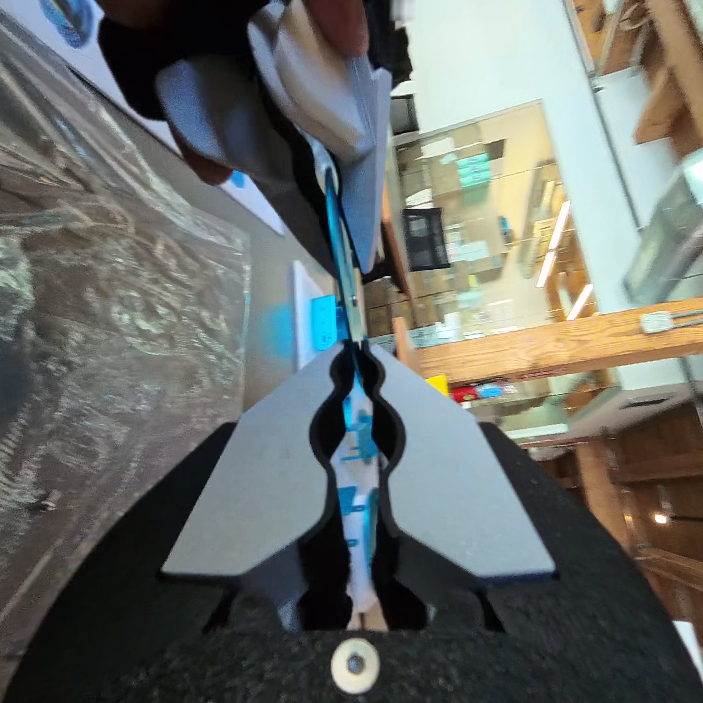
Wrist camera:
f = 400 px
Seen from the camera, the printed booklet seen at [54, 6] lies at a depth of 8 in.
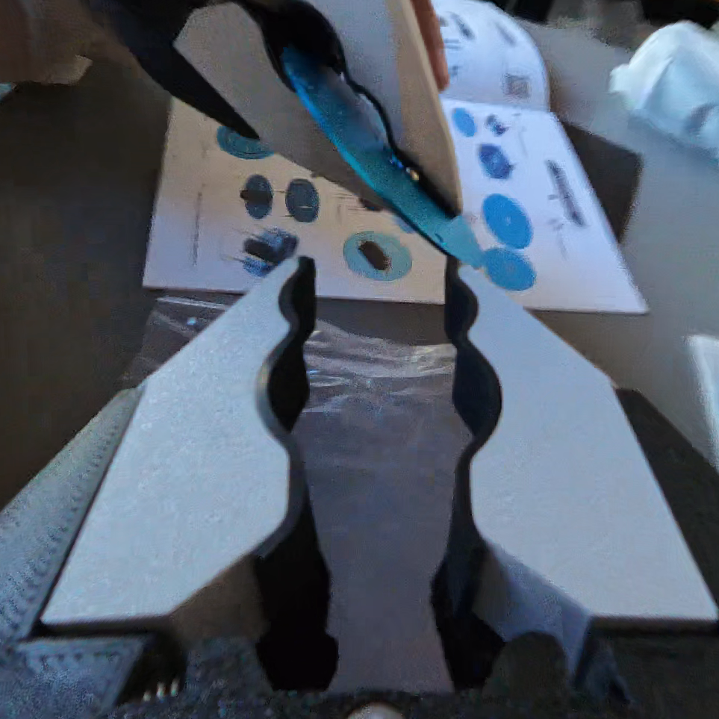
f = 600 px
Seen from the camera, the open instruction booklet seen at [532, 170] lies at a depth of 16 in.
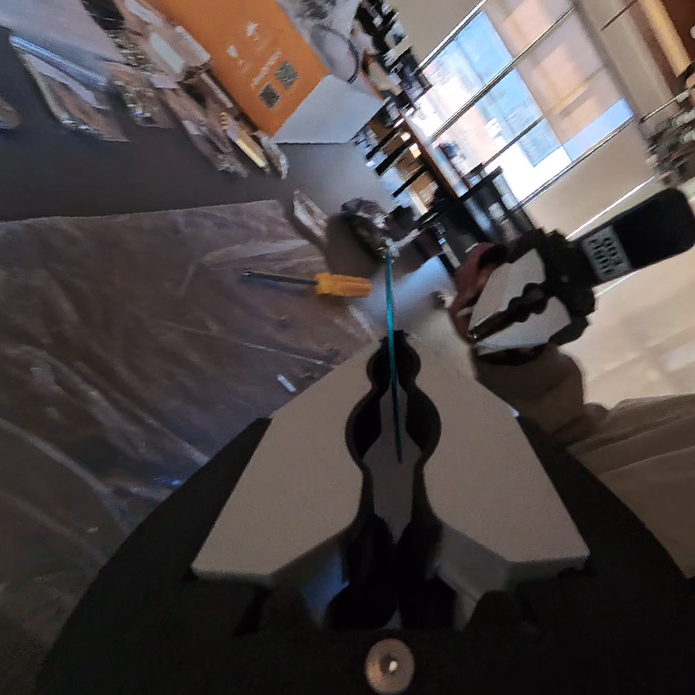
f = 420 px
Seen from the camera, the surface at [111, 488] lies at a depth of 6 in.
